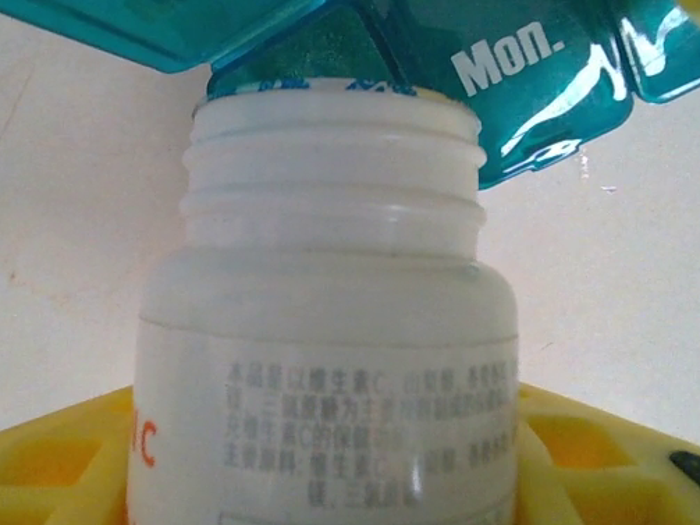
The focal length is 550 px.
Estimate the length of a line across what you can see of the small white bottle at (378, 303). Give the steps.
Physical span ≈ 4.8 cm
Opposite edges: (142, 303), (515, 303)
Apparent span = 515 - 142 = 373 px
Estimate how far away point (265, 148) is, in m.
0.063
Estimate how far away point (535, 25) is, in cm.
7.5
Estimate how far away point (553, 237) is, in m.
0.120
